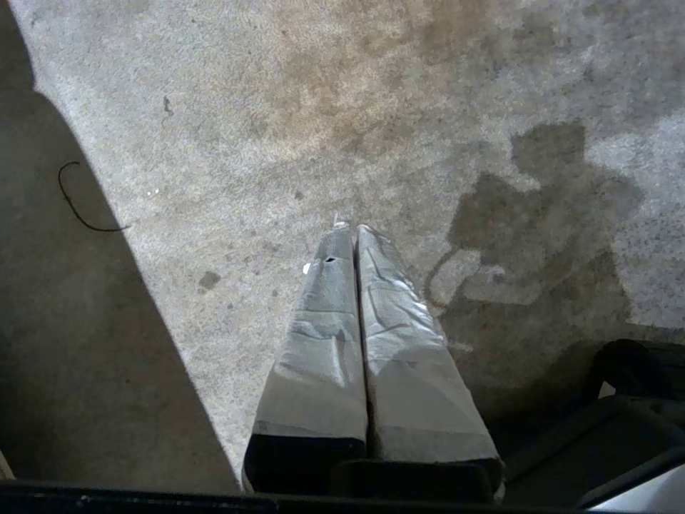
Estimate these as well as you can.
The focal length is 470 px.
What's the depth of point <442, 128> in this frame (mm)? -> Roughly 486 mm
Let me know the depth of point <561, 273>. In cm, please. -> Roughly 51.9 cm
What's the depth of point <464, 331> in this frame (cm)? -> Roughly 52.8 cm
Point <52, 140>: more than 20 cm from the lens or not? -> Yes
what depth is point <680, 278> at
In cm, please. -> Roughly 52.5 cm
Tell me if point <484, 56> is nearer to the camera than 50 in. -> Yes
